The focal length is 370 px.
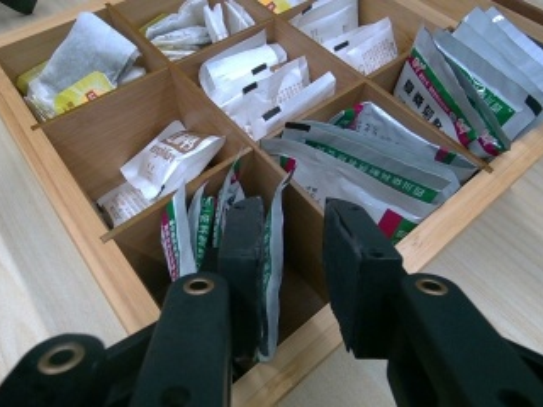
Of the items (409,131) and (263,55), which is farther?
(263,55)

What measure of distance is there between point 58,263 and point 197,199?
12.0 cm

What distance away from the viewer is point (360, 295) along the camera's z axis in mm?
74

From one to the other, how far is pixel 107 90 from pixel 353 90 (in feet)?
0.418

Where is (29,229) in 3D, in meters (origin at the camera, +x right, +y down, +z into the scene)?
(-0.145, 0.016, 0.216)

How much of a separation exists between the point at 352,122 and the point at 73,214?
0.127m

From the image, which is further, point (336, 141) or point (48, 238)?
point (48, 238)

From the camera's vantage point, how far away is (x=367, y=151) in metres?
0.152

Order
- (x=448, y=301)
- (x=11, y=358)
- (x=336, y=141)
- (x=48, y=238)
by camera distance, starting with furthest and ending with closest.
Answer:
(x=48, y=238) > (x=11, y=358) > (x=336, y=141) > (x=448, y=301)

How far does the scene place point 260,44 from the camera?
214 millimetres

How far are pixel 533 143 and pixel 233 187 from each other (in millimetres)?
133

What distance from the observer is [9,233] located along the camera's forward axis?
21.4 cm

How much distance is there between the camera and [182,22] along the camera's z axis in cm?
23.2

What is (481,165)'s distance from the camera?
15.4 cm

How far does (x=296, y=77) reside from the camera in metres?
0.205

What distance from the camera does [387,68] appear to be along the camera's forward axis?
0.614 feet

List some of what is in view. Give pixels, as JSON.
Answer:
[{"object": "green-and-white sachet", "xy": [272, 255]}]

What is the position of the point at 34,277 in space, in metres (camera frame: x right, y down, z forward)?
(-0.132, 0.041, 0.201)
